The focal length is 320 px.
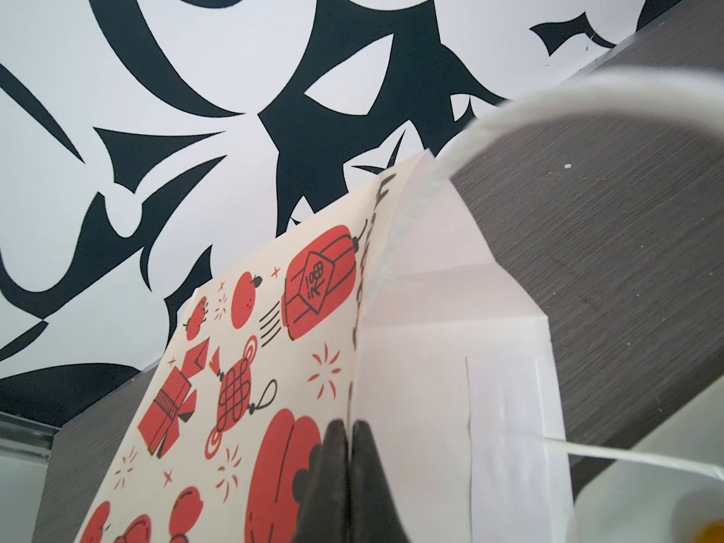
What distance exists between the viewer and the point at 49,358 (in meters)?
0.390

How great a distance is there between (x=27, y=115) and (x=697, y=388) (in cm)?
55.7

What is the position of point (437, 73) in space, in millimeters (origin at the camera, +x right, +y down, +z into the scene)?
(95, -235, 405)

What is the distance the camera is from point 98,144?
29.0 centimetres

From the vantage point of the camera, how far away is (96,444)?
384 millimetres

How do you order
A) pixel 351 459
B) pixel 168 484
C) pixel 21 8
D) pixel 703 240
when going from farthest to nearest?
1. pixel 703 240
2. pixel 21 8
3. pixel 168 484
4. pixel 351 459

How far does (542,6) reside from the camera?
0.416m

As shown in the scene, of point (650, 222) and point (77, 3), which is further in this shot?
point (650, 222)

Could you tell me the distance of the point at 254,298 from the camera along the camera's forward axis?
19.4cm

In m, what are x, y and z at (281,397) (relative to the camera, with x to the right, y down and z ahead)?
(-0.032, 0.047, 0.130)

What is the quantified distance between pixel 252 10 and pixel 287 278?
26.1cm

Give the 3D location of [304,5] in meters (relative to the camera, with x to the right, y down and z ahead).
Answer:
(-0.056, -0.243, 0.301)

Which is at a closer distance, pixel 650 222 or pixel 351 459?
pixel 351 459

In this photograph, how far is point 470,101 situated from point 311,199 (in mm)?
254

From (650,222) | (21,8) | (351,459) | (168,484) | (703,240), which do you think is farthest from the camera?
(650,222)

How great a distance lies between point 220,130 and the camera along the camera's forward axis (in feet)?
1.090

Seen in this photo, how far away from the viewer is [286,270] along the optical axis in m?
0.181

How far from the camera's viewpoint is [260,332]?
0.173 metres

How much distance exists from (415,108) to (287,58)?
0.176m

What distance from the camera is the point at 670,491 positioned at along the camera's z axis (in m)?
0.215

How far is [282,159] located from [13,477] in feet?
1.710

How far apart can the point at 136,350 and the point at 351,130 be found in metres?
0.407

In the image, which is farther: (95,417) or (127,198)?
(95,417)
